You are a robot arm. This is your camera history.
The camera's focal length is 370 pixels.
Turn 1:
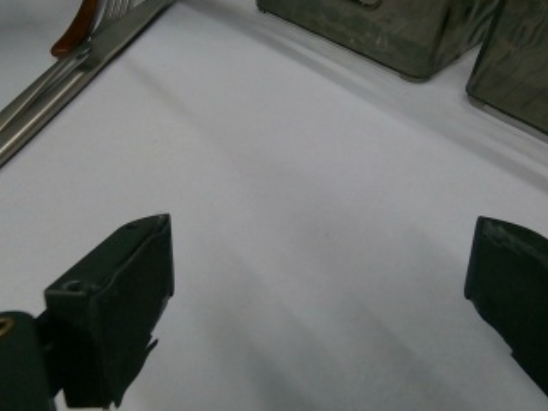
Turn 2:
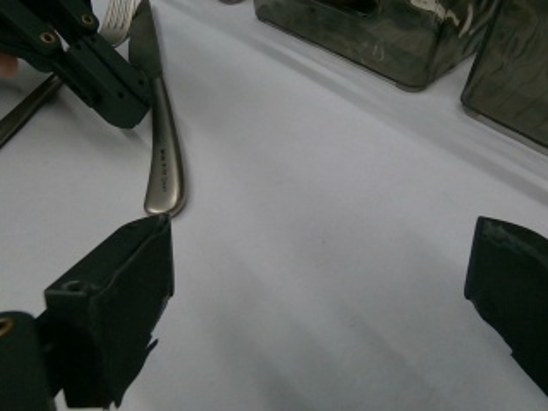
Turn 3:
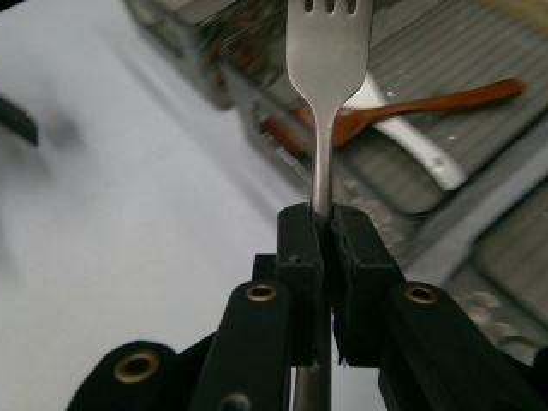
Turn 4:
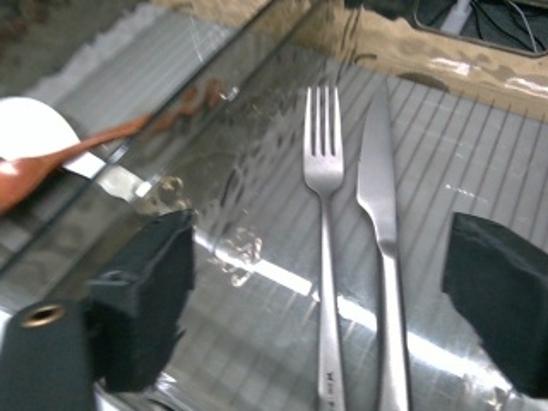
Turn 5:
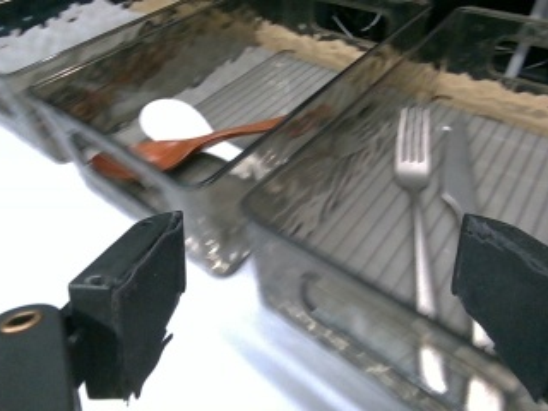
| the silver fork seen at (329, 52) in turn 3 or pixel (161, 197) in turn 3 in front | the silver fork seen at (329, 52) in turn 3 |
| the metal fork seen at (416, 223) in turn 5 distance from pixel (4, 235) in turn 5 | 274 mm |
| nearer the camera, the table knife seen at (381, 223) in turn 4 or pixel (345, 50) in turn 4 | the table knife seen at (381, 223) in turn 4 |
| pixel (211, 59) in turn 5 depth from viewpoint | 347 mm |
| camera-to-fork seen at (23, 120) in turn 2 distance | 215 mm |
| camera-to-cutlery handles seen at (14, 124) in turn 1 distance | 206 mm |
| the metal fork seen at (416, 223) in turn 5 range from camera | 234 mm |
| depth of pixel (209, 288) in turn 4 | 190 mm |
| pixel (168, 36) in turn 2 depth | 274 mm |
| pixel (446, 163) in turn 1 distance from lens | 167 mm |
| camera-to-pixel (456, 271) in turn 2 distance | 139 mm |
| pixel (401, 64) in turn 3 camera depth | 295 mm |
